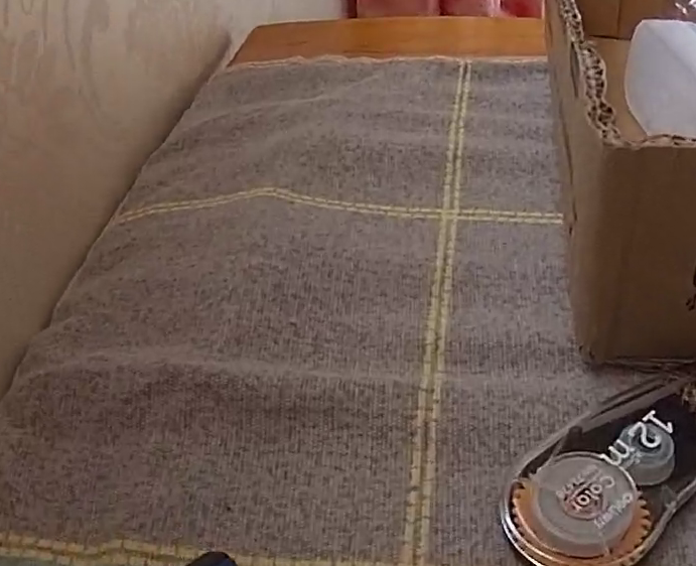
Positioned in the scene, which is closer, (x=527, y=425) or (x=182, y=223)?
(x=527, y=425)

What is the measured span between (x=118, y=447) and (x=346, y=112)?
0.192m

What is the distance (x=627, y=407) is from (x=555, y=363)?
0.030m

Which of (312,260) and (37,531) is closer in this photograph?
(37,531)

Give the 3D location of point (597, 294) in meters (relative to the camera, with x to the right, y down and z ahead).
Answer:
(0.066, 0.002, 0.193)

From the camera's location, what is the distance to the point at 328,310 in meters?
0.241

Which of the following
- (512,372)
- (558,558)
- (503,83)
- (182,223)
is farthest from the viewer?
(503,83)

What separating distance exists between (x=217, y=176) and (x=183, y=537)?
16.8 centimetres

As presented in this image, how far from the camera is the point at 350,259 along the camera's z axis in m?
0.259

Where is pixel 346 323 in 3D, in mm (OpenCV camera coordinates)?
(0, 13, 237)

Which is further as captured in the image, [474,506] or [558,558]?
[474,506]

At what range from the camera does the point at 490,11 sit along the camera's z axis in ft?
2.815

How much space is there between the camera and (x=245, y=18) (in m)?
0.504

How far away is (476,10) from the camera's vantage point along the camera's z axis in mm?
852

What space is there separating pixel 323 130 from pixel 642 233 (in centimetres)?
18.1

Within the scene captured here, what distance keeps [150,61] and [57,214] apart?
0.381 feet

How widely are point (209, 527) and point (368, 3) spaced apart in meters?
0.780

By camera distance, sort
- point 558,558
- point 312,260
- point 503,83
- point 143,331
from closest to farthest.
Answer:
point 558,558
point 143,331
point 312,260
point 503,83

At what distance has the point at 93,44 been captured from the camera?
299mm

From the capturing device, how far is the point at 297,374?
21.6cm

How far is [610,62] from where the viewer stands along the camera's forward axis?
35.0cm

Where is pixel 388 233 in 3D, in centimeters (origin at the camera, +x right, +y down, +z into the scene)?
(1.4, -1.8, 27.0)

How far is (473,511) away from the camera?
0.182 meters
